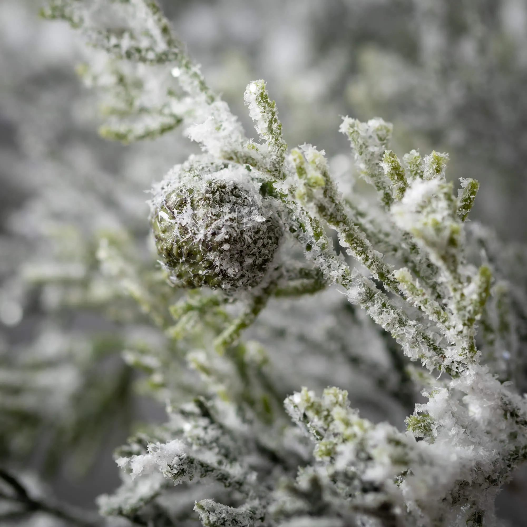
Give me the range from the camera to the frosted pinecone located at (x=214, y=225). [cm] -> Approx. 5.3 cm.
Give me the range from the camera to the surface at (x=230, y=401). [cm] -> Approx. 7.0 cm.
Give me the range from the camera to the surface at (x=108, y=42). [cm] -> Approx. 6.2 cm.
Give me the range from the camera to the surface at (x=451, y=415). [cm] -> Approx. 5.5 cm.
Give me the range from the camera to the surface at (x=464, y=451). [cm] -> Approx. 5.3 cm.
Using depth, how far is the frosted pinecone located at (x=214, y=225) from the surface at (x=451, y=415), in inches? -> Approx. 1.0 in.
